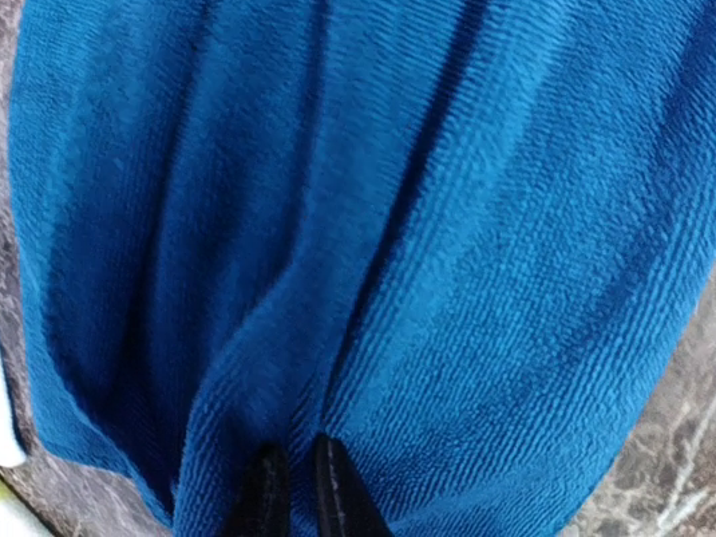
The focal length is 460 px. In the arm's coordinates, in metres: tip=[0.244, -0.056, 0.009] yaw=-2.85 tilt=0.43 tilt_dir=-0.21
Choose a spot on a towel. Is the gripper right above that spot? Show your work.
Towel: pixel (379, 181)
Where the gripper would land: (303, 460)
Error right in the picture ≈ 0.013 m
Error up in the picture ≈ 0.062 m
Picture right, in the arm's axes = (cos(yaw), sin(yaw)) = (cos(-2.85), sin(-2.85)) = (-0.958, -0.287)
Picture up, in the arm's axes = (-sin(yaw), cos(yaw)) = (0.287, -0.958)
Move = error right · picture right + error up · picture up = 0.013 · (-0.958, -0.287) + 0.062 · (0.287, -0.958) = (0.005, -0.063) m
Target = tip + move = (0.244, -0.056) + (0.005, -0.063) = (0.249, -0.119) m
Distance to move = √(0.005² + (-0.063)²) = 0.063 m
Lined up (within 0.02 m)? 0.063 ≥ 0.02, so no
